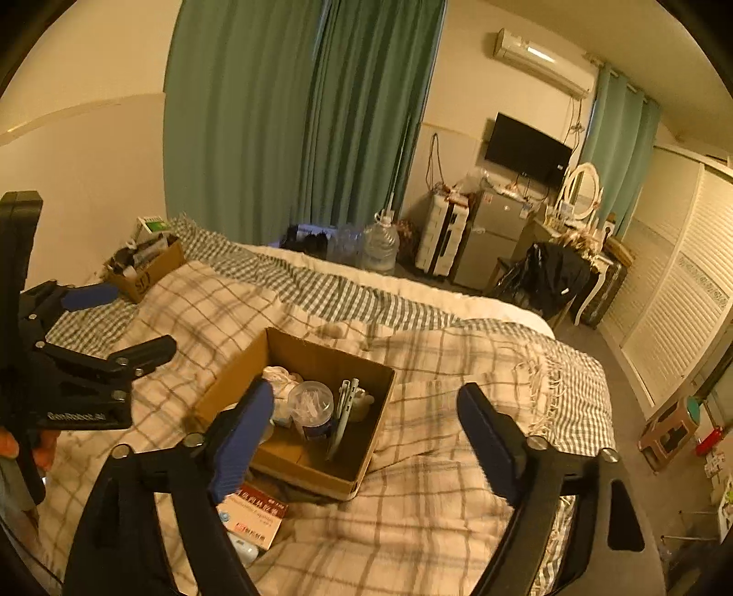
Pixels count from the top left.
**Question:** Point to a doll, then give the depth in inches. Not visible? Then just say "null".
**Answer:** null

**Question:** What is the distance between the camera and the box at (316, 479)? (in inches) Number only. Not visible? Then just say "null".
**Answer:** 10.7

